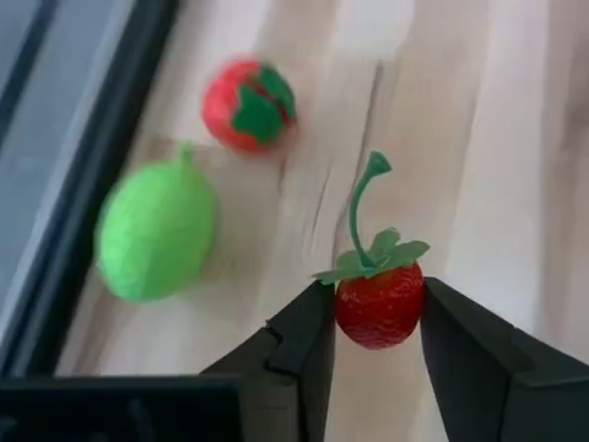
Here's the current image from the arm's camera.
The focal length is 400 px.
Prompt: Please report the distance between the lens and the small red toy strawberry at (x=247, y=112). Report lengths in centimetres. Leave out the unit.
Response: 18.5

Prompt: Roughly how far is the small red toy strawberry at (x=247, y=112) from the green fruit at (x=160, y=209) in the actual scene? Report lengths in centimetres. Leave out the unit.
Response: 5.9

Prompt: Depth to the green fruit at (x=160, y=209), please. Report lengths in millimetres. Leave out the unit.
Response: 174

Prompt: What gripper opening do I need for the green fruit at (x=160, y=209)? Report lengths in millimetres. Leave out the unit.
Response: 60

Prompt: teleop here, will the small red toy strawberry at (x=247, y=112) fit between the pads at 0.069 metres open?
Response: yes

